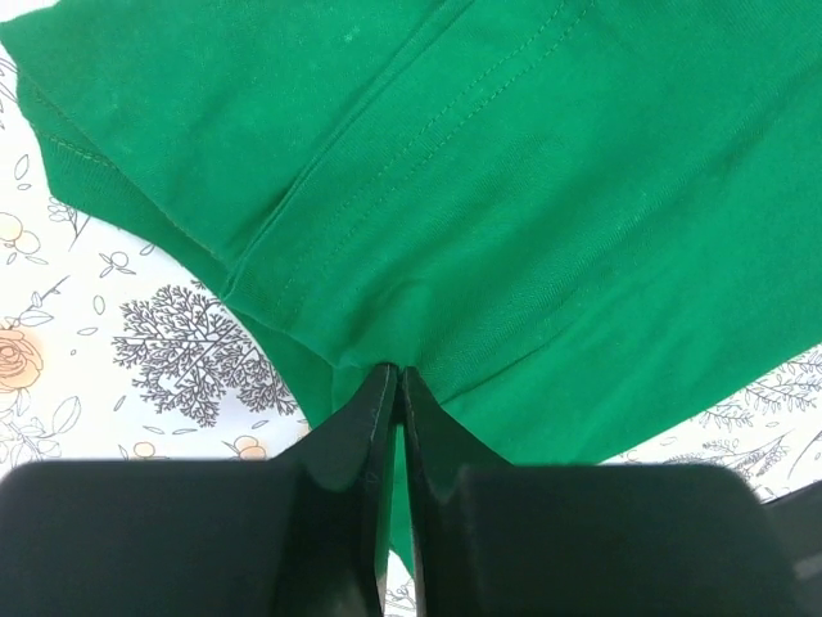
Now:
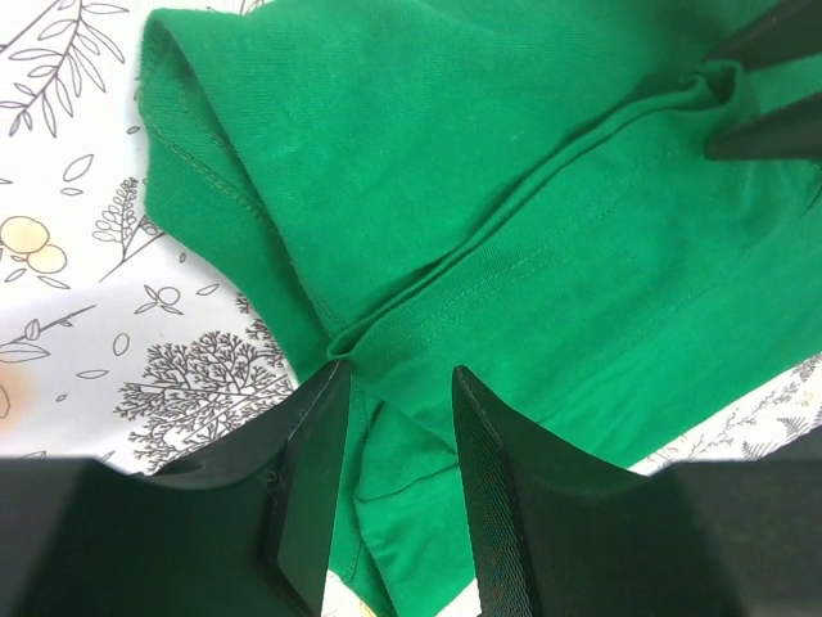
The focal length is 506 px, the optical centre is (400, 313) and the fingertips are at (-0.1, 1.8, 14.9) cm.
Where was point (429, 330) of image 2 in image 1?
[319, 258]
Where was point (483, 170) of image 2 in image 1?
[328, 81]
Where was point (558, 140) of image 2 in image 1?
[411, 26]
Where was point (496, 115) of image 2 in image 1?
[318, 20]
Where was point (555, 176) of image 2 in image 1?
[412, 65]
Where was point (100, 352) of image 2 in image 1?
[87, 313]
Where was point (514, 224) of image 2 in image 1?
[357, 128]
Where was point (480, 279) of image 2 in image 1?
[349, 195]
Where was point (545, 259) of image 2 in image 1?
[418, 159]
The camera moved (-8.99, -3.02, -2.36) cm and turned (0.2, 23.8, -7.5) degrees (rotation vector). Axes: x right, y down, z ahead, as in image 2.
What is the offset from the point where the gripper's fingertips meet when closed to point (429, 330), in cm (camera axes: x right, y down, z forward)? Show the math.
Same point in image 1: (319, 258)
Lens distortion: small
Without the rotation = (319, 258) rotated by (-0.2, -23.8, 7.5) degrees = (84, 223)
Disparity in x = 84 − 429 = -345 px
Pixels from centre = 84 − 400 = -316 px
Depth = (focal length × move right − pixels from centre × move ahead) ÷ disparity = (506 × (-8.99) − (-316) × (-2.36)) ÷ (-345) = (-4548.94 − 745.76) ÷ (-345) = -5294.7 ÷ (-345) = 15.3 cm
Right of the camera = (x − centre x) × depth ÷ focal length = (429 − 400) × 15.3 ÷ 506 = 0.9 cm
Down from the camera = (y − centre y) × depth ÷ focal length = (330 − 313) × 15.3 ÷ 506 = 0.5 cm
From the fingertips = (right, down, depth) − fingertips = (0.9, 0.5, 15.3) − (-0.1, 1.8, 14.9) = (1.0, -1.3, 0.4) cm
Between the fingers? maybe
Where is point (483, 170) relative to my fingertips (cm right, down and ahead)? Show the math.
Same point in image 1: (328, 81)
Lens distortion: small
Without the rotation = (328, 81) rotated by (-0.2, -23.8, 7.5) degrees = (125, 25)
Disparity in x = 125 − 483 = -358 px
Pixels from centre = 125 − 400 = -275 px
Depth = (focal length × move right − pixels from centre × move ahead) ÷ disparity = (506 × (-8.99) − (-275) × (-2.36)) ÷ (-358) = (-4548.94 − 649) ÷ (-358) = -5197.94 ÷ (-358) = 14.5 cm
Right of the camera = (x − centre x) × depth ÷ focal length = (483 − 400) × 14.5 ÷ 506 = 2.4 cm
Down from the camera = (y − centre y) × depth ÷ focal length = (170 − 313) × 14.5 ÷ 506 = -4.1 cm
From the fingertips = (right, down, depth) − fingertips = (2.4, -4.1, 14.5) − (-0.1, 1.8, 14.9) = (2.5, -5.9, -0.4) cm
Between the fingers? no
